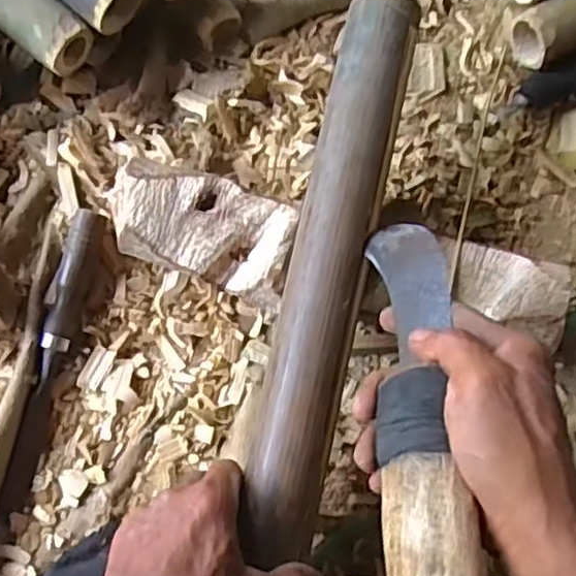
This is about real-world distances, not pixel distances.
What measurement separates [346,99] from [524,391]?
9.43 inches

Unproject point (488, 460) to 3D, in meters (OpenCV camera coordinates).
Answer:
(0.089, 0.077, 0.318)

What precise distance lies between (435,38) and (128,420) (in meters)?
0.40

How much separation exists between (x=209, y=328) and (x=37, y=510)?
0.18m

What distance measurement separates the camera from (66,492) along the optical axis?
20.29 inches

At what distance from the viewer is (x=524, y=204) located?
0.57m

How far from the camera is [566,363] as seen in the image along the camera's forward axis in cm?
54.4

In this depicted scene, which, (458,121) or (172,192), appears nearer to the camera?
(172,192)

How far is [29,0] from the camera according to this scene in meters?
0.51

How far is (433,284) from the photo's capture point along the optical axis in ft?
1.38

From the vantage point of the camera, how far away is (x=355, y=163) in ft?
1.54

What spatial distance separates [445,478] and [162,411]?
25.8 cm

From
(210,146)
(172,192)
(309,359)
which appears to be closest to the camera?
(309,359)

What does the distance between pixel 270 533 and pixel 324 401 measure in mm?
88

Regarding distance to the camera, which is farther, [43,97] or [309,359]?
[43,97]

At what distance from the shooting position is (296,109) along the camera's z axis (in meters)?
0.57

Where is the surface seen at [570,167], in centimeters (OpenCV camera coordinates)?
(22.6, -9.7, 57.3)

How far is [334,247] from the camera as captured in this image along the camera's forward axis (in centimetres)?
46.6

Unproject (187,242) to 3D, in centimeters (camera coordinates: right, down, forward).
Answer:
(-7.4, -3.4, 51.2)

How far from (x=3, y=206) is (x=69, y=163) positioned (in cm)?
6.4

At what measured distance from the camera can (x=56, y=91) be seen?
0.57 m

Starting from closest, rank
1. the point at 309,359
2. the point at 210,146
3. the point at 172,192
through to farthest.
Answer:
the point at 309,359 → the point at 172,192 → the point at 210,146
